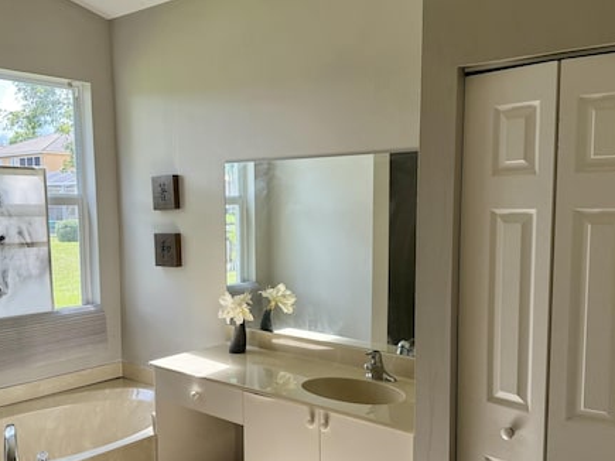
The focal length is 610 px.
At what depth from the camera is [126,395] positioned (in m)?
3.47

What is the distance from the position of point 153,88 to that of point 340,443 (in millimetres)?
2255

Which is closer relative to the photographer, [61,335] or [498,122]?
[498,122]

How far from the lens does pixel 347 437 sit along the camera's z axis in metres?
2.19

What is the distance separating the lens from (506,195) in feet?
5.69

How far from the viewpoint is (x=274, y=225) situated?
10.0 ft

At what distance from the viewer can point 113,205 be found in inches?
145

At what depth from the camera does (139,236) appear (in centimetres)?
360

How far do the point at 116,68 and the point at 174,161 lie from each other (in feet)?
2.43

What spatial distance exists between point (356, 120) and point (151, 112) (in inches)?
53.9

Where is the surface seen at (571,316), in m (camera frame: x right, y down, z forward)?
(0.70, 0.23, 1.63)

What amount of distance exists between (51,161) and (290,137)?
1.48m

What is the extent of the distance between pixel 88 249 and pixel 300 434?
6.42 ft

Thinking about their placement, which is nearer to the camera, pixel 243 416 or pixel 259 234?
pixel 243 416

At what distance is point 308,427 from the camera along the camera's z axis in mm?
2295

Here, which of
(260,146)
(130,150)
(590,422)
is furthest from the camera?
(130,150)

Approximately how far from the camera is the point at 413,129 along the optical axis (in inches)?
99.8

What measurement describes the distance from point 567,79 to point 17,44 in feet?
9.11

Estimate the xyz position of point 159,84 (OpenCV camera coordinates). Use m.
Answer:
(-0.83, -0.81, 3.45)

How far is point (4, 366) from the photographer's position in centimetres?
319

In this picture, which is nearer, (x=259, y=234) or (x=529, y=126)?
(x=529, y=126)

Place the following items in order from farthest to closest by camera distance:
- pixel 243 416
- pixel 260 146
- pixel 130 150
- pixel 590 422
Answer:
pixel 130 150, pixel 260 146, pixel 243 416, pixel 590 422

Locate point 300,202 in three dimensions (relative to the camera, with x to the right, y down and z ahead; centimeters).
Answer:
(-4, -13, 295)
